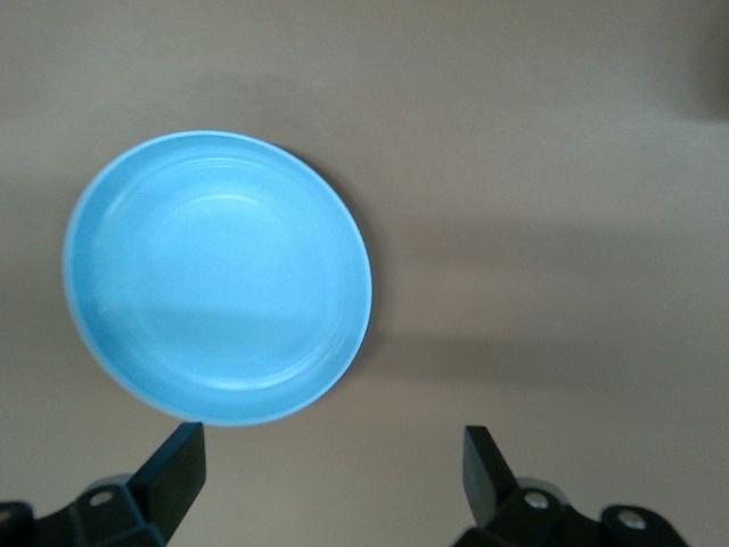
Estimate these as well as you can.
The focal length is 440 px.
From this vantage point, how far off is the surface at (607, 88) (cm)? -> It's roughly 27.4cm from the lens.
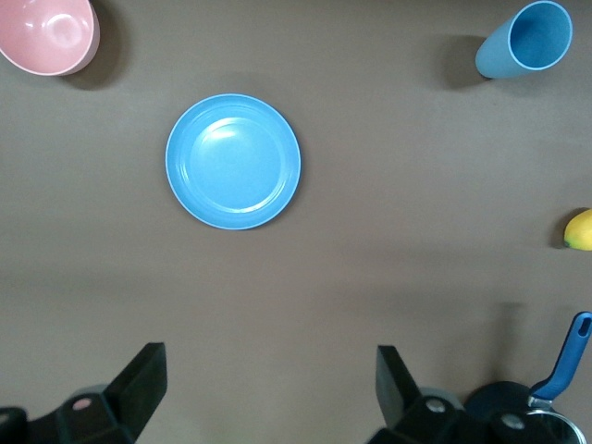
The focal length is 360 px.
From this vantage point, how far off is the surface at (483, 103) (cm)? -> It's roughly 54.2cm from the lens.
